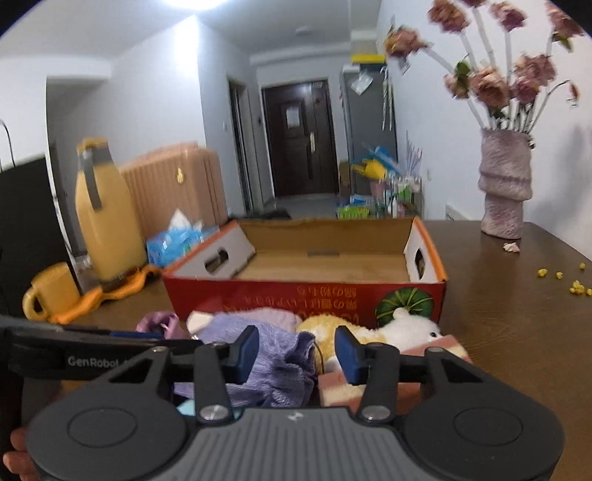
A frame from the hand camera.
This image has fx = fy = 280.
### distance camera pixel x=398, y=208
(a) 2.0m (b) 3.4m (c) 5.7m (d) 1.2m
a

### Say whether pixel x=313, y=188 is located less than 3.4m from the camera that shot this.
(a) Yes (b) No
b

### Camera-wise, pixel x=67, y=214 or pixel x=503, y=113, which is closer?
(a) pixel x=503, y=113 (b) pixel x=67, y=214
a

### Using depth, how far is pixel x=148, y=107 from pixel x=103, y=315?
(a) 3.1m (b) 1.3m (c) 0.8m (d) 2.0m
a

